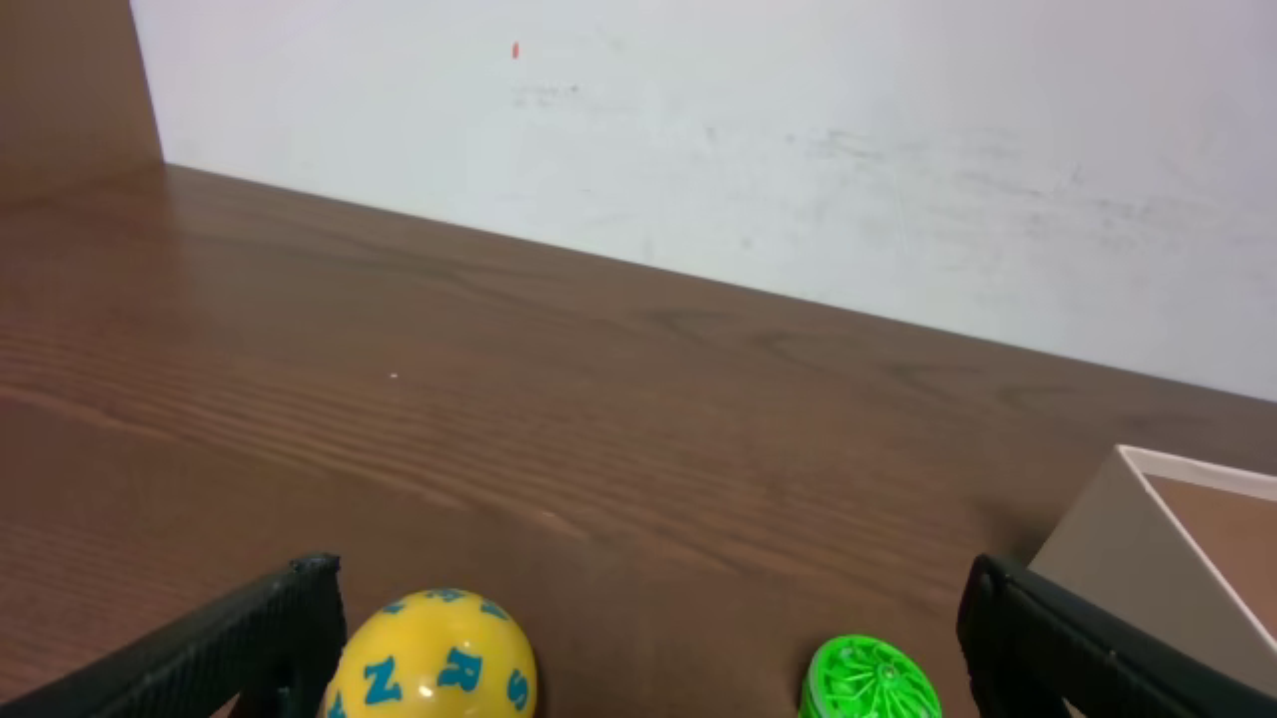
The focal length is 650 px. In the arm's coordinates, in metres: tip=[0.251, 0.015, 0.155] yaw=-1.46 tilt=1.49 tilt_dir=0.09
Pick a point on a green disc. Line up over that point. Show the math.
Green disc: pixel (866, 685)
Spot straight below the gripper: below the image
Gap right in the image ~ 0.112 m
Gap up in the image ~ 0.082 m
Image right, in the arm's axes = (cos(yaw), sin(yaw)) = (cos(-1.46), sin(-1.46)) = (0.111, -0.994)
Image up, in the arm's axes = (-sin(yaw), cos(yaw)) = (0.994, 0.111)
Move = gap right * image right + gap up * image up = 0.112 * (0.111, -0.994) + 0.082 * (0.994, 0.111) = (0.094, -0.102) m
Target = tip + move = (0.251, 0.015) + (0.094, -0.102) = (0.345, -0.087) m
Length of the move = sqrt(0.094**2 + (-0.102)**2) = 0.139 m
Lined up before the move (within 0.02 m)? 0.139 >= 0.02, so no
